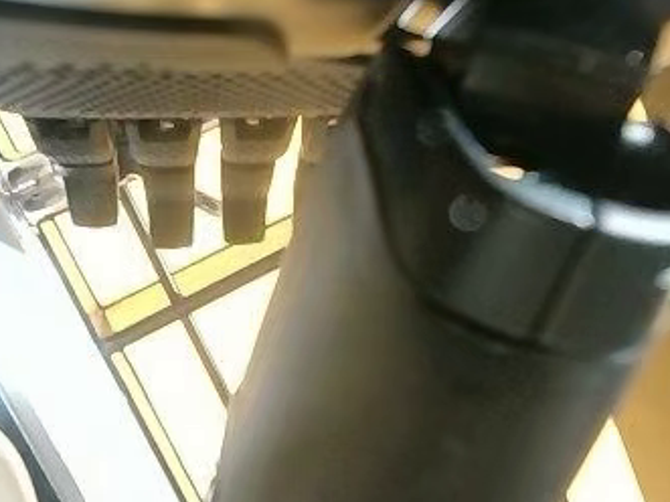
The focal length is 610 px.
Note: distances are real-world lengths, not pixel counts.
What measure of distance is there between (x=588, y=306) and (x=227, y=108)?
0.048 metres

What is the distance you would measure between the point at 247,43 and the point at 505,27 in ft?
0.073

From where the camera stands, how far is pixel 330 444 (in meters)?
0.061

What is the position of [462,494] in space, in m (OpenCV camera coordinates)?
(0.012, 0.023, 0.060)

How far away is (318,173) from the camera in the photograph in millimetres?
64

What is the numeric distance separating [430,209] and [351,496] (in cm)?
3.1

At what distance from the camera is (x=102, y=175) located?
5.02 inches

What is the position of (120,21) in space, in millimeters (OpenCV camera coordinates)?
(-19, -20, 54)

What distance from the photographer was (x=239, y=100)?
0.076 m

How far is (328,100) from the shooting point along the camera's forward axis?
0.078 metres

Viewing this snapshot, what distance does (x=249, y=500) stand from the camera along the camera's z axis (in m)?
0.070

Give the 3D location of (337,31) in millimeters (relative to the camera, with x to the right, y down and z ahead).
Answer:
(0, -19, 57)

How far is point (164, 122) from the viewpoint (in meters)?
0.100

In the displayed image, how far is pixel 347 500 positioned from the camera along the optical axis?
0.205ft

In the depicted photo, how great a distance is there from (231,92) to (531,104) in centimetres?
3.4

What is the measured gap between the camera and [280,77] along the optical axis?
69 mm
